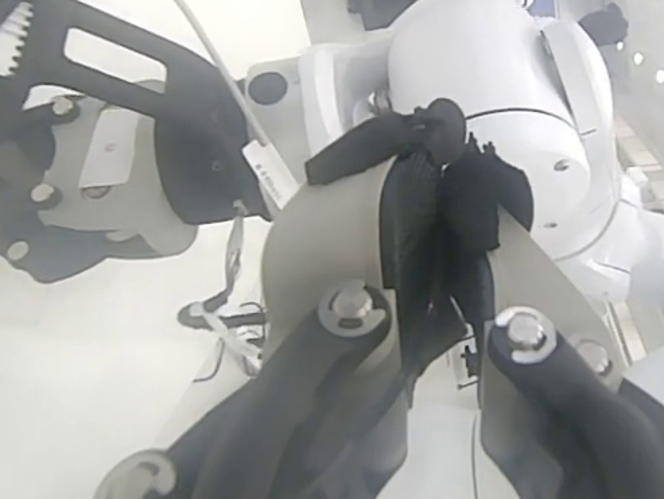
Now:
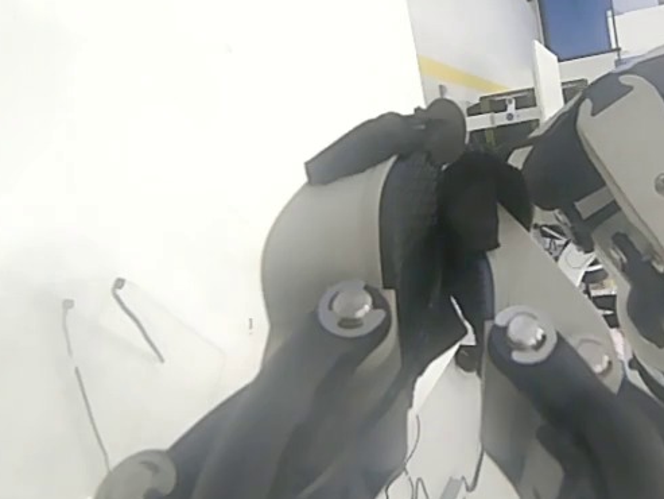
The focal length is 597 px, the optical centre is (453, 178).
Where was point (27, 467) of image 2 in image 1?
out of view
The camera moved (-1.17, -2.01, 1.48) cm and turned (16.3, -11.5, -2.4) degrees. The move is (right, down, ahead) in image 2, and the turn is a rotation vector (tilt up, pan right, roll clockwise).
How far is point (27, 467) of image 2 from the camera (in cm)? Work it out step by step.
In image 1: out of view, so can't triangulate
Estimated depth ≈ 26.9 cm
